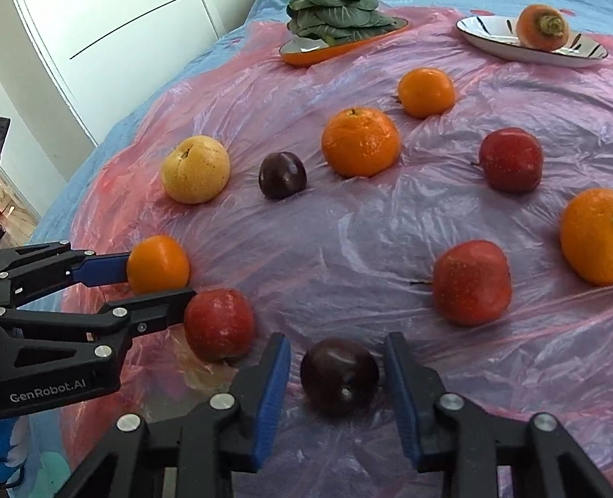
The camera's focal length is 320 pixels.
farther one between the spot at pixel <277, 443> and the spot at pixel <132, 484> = spot at pixel <277, 443>
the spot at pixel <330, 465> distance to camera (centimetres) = 9.1
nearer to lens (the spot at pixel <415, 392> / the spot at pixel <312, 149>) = spot at pixel <415, 392>
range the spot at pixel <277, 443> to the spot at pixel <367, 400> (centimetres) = 3.7
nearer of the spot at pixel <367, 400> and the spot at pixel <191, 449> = spot at pixel <191, 449>
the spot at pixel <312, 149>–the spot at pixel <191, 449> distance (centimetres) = 18.9
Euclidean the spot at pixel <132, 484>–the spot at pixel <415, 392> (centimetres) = 7.6
